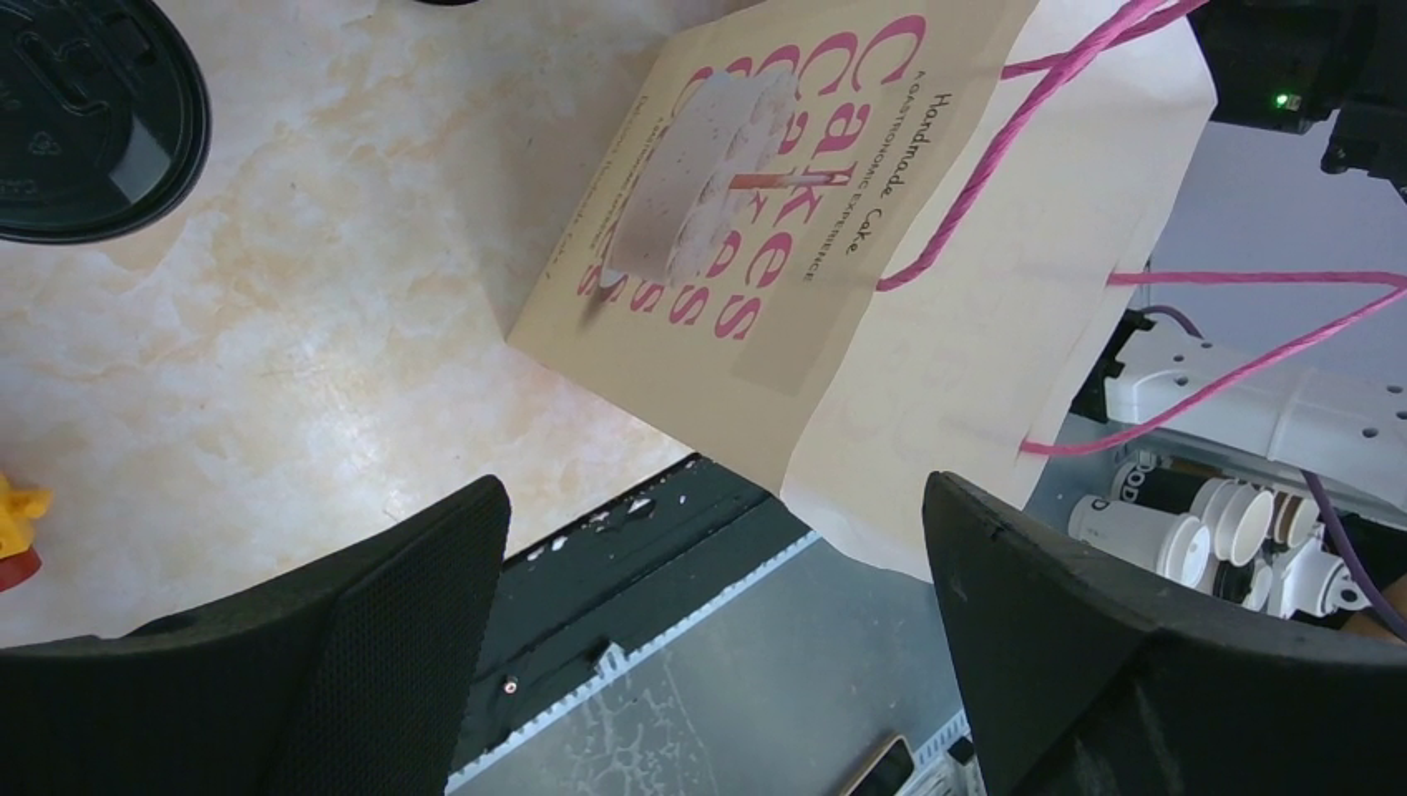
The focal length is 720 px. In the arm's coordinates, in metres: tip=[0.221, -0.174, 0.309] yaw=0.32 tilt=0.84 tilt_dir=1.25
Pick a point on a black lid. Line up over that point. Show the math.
Black lid: pixel (105, 100)
Spot straight below the gripper: (412, 327)
Error right in the image ≈ -0.104 m
Error up in the image ≈ 0.090 m
Image right, in the arm's axes = (cos(yaw), sin(yaw)) = (cos(0.32), sin(0.32)) = (0.949, 0.315)
Image up, in the arm's axes = (-sin(yaw), cos(yaw)) = (-0.315, 0.949)
Move = error right × image right + error up × image up = -0.104 × (0.949, 0.315) + 0.090 × (-0.315, 0.949) = (-0.127, 0.053) m
Target = tip + move = (0.221, -0.174) + (-0.127, 0.053) = (0.094, -0.121) m
Distance to move = √((-0.127)² + 0.053²) = 0.138 m
Already lined up (within 0.02 m)? 0.138 ≥ 0.02, so no
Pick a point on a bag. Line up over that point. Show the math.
Bag: pixel (847, 388)
Spot straight below the gripper: (412, 327)
Error right in the image ≈ 0.065 m
Error up in the image ≈ 0.009 m, after correcting for the viewing angle (in raw pixels, the point is below the landing spot)
Image right, in the arm's axes = (cos(yaw), sin(yaw)) = (cos(0.32), sin(0.32)) = (0.949, 0.315)
Image up, in the arm's axes = (-sin(yaw), cos(yaw)) = (-0.315, 0.949)
Move = error right × image right + error up × image up = 0.065 × (0.949, 0.315) + 0.009 × (-0.315, 0.949) = (0.059, 0.029) m
Target = tip + move = (0.221, -0.174) + (0.059, 0.029) = (0.280, -0.145) m
Distance to move = √(0.059² + 0.029²) = 0.066 m
Already lined up (within 0.02 m)? 0.066 ≥ 0.02, so no
